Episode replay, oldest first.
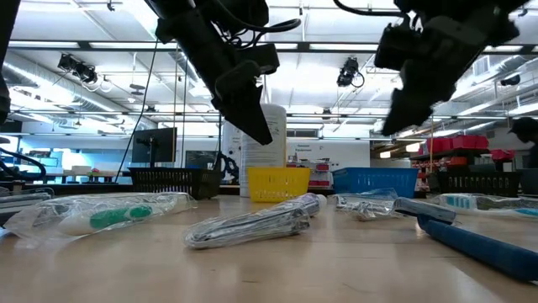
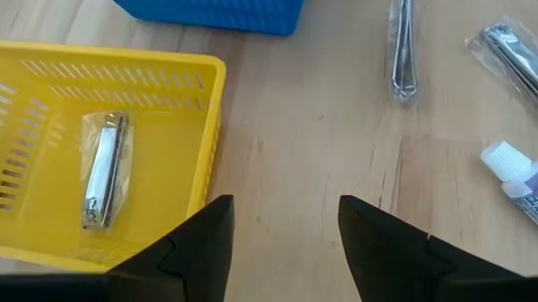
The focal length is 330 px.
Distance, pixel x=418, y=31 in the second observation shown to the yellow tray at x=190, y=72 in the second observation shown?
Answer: about 15.9 centimetres
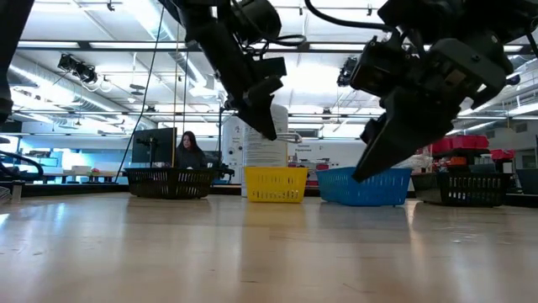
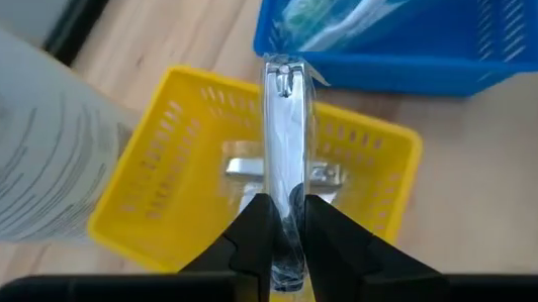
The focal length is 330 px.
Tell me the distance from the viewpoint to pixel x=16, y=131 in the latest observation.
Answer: about 13.0 centimetres
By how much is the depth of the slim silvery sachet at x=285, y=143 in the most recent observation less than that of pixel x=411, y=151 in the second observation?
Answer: 10.7 centimetres
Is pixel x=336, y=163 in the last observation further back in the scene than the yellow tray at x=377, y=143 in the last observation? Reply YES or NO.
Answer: YES
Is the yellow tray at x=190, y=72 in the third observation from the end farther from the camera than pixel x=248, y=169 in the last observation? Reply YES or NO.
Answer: NO
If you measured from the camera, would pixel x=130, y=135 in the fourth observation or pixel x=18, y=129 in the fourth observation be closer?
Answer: pixel x=18, y=129 in the fourth observation
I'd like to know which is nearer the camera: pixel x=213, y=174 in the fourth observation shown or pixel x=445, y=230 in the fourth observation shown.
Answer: pixel x=445, y=230 in the fourth observation shown
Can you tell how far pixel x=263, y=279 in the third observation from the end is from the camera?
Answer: about 18.9 centimetres
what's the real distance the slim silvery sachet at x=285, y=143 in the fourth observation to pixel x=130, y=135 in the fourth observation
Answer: about 14.8 centimetres
